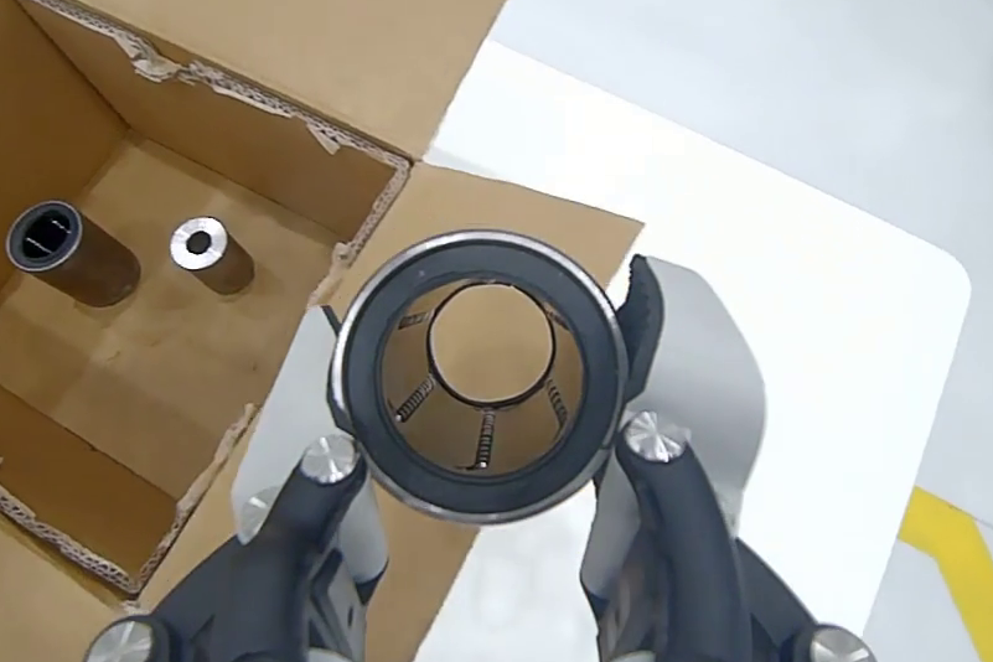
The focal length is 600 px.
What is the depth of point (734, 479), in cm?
8.4
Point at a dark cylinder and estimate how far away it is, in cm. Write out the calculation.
Location: (55, 244)
Edges: (56, 288), (91, 222)
Size in the image = √((91 − 56)² + (288 − 222)²) = 75 px
Real size ≈ 4.9 cm
Distance = focal length × real size / size in the image = 600 × 4.9 / 75 = 39.2 cm
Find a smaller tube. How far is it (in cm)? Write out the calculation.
Location: (203, 244)
Edges: (179, 224), (243, 288)
Size in the image = √((243 − 179)² + (288 − 224)²) = 91 px
Real size ≈ 6.0 cm
Distance = focal length × real size / size in the image = 600 × 6.0 / 91 = 39.6 cm
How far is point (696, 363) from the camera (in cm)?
8.9
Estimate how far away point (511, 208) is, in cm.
26.6
